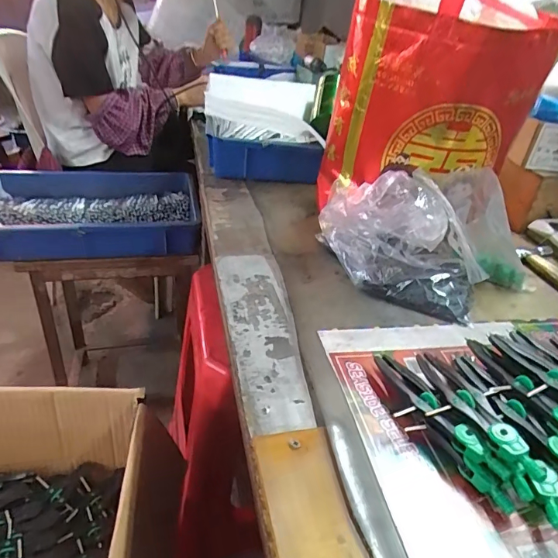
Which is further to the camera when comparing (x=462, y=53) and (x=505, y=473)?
(x=462, y=53)

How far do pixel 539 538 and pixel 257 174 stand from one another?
2.229 feet

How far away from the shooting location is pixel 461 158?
1.838 ft

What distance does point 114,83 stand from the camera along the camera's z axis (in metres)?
1.512

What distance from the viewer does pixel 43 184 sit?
3.578 ft

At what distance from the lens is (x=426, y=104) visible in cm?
52.6

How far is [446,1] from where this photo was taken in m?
0.467

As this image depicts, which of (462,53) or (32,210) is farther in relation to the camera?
(32,210)

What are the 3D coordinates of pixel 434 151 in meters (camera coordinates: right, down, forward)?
(0.195, -0.160, 0.557)

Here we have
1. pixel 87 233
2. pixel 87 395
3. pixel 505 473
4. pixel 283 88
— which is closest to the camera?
pixel 505 473

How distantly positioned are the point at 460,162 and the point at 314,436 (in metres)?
0.405

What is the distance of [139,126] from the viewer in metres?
1.215

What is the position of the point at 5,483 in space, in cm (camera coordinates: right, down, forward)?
(-35.7, 26.7, 57.9)

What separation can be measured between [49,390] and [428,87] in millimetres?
577

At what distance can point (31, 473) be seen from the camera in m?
0.586

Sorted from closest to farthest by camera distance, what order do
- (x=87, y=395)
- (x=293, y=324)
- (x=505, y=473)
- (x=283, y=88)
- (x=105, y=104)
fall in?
(x=505, y=473), (x=293, y=324), (x=87, y=395), (x=283, y=88), (x=105, y=104)

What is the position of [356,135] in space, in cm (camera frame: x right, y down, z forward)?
(9.9, -18.5, 57.2)

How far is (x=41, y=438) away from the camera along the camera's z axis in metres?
0.575

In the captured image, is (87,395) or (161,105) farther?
(161,105)

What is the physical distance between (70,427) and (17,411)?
6.5cm

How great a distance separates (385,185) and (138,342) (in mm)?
1028

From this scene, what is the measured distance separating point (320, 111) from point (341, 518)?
0.648 meters

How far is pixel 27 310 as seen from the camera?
1503 mm
